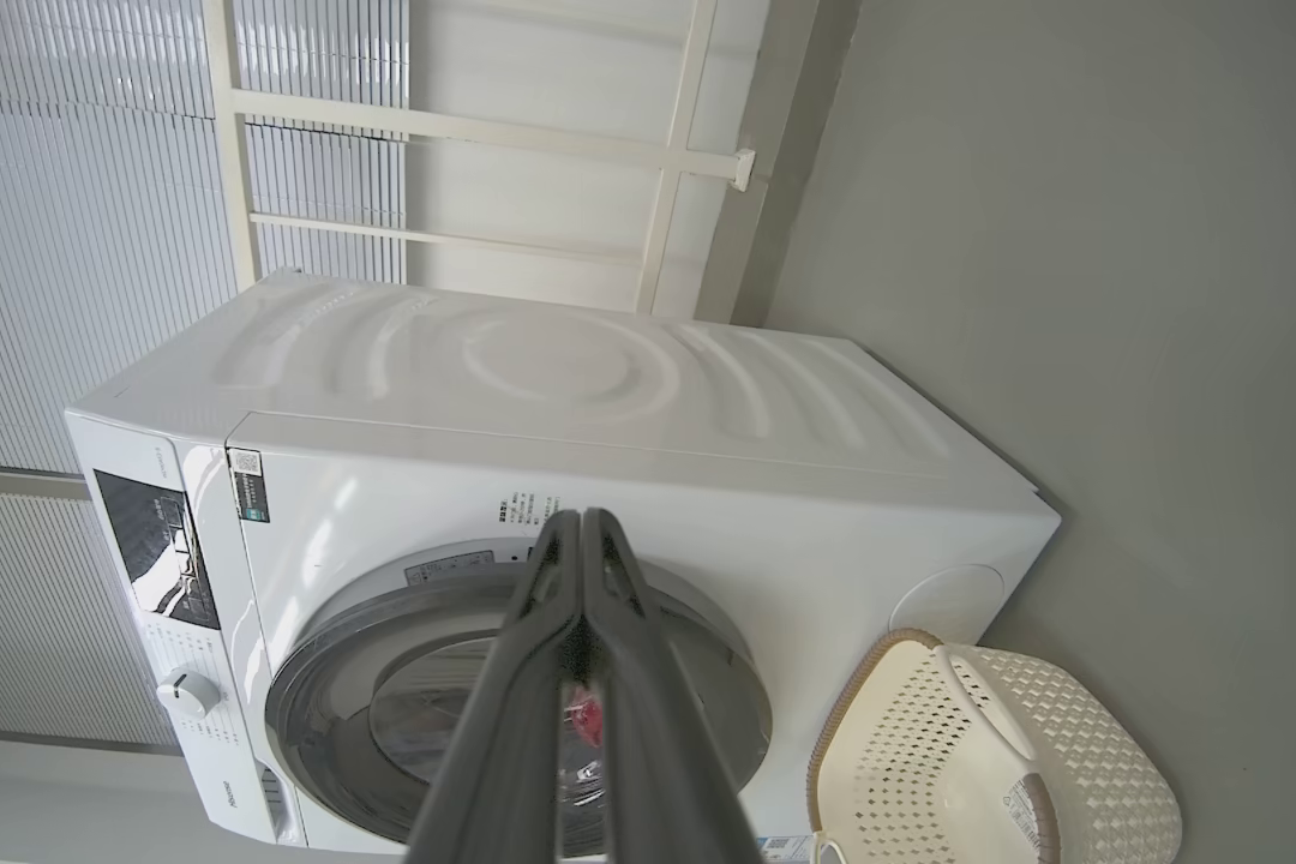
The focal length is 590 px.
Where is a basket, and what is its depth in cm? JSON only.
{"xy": [977, 766], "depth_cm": 54.6}
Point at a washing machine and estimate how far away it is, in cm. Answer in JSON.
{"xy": [337, 451], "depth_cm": 43.1}
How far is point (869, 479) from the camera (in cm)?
48.3
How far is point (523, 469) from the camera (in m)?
0.442
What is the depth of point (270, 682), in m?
0.540
